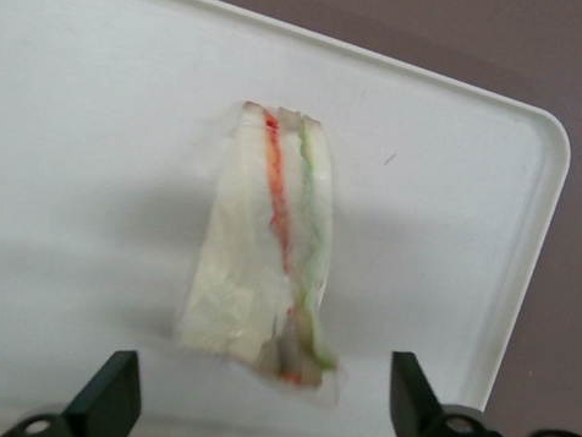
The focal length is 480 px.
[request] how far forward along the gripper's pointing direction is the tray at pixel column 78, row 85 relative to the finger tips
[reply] 10.3 cm.
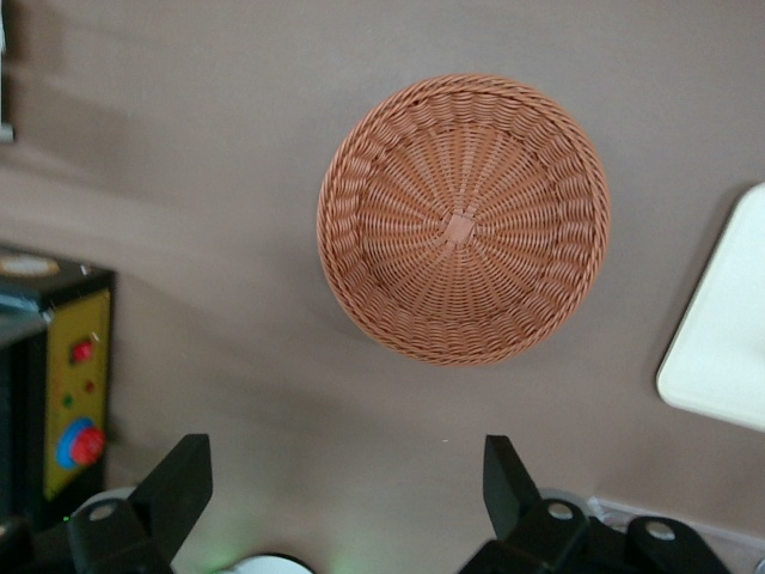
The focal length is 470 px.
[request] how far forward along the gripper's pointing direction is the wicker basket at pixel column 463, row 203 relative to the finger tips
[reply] 36.2 cm.
